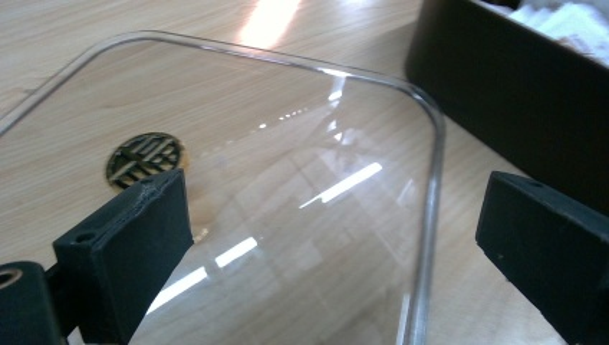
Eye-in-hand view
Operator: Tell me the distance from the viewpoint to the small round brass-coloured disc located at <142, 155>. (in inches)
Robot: 5.1 inches
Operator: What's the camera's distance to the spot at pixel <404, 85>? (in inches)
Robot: 8.1 inches
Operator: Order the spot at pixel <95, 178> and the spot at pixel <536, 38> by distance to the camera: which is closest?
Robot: the spot at pixel <536, 38>
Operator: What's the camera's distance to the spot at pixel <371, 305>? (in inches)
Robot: 5.0 inches
